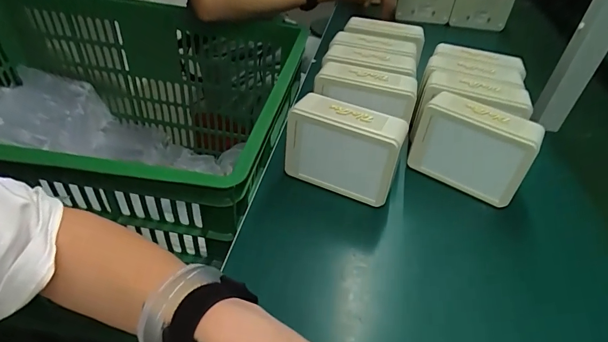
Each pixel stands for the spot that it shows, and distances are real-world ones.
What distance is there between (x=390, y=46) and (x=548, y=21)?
0.765m

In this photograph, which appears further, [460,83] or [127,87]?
[127,87]

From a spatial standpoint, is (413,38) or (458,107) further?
(413,38)

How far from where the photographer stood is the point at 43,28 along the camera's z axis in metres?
0.837

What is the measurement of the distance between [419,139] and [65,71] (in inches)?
32.39

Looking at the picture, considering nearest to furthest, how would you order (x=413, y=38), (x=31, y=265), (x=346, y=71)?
(x=31, y=265) < (x=346, y=71) < (x=413, y=38)

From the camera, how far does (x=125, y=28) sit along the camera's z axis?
0.795 metres

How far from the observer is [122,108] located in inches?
37.14

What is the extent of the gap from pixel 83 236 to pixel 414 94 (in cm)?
40.0

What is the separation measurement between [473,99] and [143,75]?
0.698 m

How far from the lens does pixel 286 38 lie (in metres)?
0.775

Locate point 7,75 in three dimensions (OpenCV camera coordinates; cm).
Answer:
(-63.3, -20.5, 82.3)

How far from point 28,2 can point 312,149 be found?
757mm

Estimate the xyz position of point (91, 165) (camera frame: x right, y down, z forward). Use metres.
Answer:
(-0.224, -0.006, 0.406)

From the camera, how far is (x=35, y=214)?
0.888 feet

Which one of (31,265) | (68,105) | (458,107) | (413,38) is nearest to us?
(31,265)

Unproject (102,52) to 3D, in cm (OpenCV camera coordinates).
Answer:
(-44.0, -26.0, 84.2)

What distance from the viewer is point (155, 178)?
0.401 m

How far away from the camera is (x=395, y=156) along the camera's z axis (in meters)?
0.423

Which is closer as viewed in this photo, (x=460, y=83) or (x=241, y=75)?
(x=460, y=83)

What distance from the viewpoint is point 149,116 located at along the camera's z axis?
0.938m

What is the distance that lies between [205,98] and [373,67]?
556 mm

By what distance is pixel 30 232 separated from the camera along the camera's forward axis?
0.266 m
